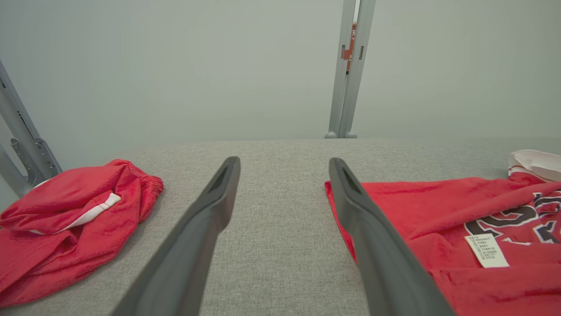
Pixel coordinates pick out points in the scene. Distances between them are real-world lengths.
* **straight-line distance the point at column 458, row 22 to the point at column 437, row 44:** 0.070 m
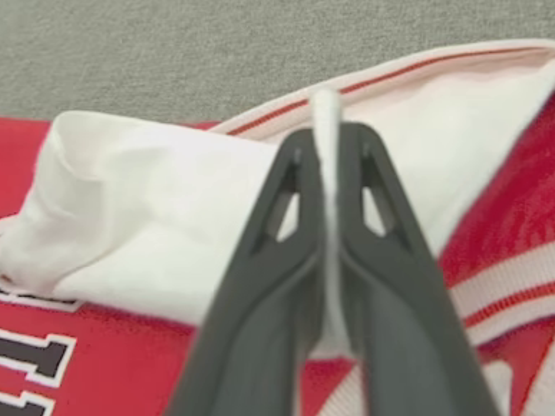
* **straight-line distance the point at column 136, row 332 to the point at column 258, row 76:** 0.091 m
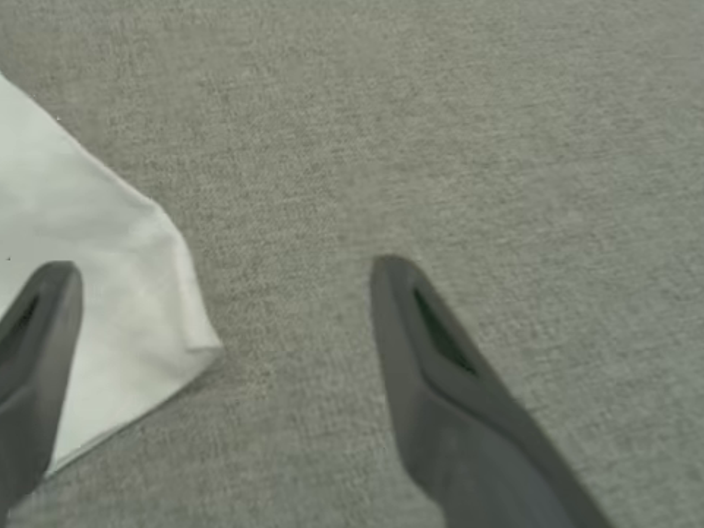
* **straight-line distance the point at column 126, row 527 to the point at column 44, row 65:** 0.127 m
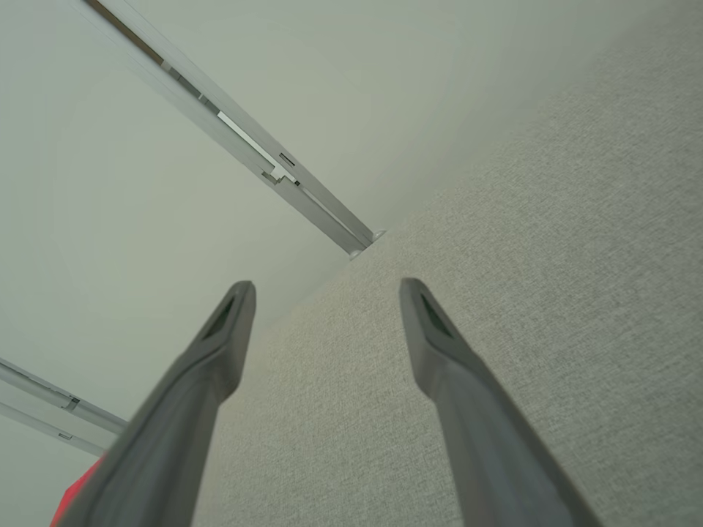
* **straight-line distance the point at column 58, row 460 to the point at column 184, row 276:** 0.686 m
